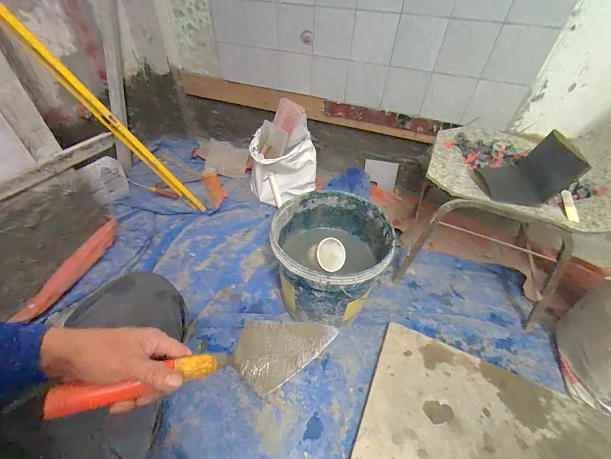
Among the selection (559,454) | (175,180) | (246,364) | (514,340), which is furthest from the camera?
(175,180)

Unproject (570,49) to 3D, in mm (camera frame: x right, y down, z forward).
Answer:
(790, -537, 811)

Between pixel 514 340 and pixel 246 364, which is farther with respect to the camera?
pixel 514 340

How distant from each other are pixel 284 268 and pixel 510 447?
25.60 inches

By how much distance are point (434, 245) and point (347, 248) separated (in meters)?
0.466

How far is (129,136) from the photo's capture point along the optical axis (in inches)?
34.03

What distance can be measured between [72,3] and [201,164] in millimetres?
722

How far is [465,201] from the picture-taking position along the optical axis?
0.680m

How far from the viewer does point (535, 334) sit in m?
0.835

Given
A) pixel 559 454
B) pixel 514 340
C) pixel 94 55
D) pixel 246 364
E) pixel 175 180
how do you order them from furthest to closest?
pixel 94 55
pixel 175 180
pixel 514 340
pixel 559 454
pixel 246 364

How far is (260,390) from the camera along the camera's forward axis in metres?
0.395

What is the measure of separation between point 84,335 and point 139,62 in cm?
142.7

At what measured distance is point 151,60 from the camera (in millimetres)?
1248

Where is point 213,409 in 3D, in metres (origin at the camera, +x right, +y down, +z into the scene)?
(-0.229, 0.449, 0.680)

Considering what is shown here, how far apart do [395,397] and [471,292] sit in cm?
50.6

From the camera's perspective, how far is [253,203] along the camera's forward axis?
121.8 cm

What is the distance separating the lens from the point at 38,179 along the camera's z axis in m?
0.692

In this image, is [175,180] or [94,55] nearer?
[175,180]

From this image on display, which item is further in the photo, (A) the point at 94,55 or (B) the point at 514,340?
(A) the point at 94,55

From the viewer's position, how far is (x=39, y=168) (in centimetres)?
69.1

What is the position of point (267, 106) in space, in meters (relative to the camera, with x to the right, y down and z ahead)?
(-0.178, -0.567, 1.258)

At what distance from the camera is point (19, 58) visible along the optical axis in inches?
35.95

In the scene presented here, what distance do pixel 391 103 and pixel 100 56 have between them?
1300 mm
